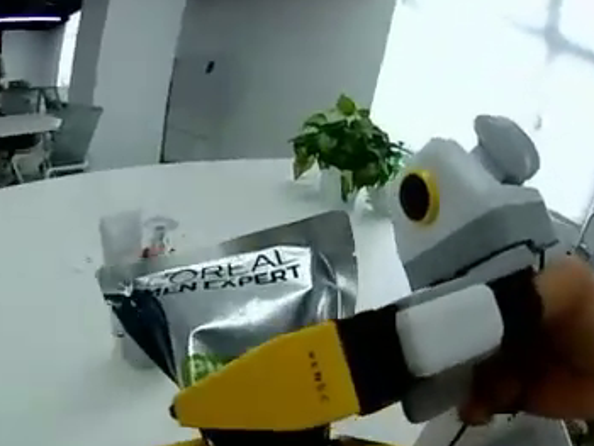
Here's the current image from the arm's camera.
<question>How far does the camera sit from the silver pouch at column 231, row 295?</question>
<answer>0.12 m</answer>
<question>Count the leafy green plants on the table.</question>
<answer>There is one leafy green plant on the table.</answer>
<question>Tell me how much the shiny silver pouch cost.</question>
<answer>I can't tell what the pouch cost from the photo.</answer>
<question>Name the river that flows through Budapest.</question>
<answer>The Danube.</answer>
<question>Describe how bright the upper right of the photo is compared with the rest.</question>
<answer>The upper right is very bright and washed out, while the rest is dimmer.</answer>
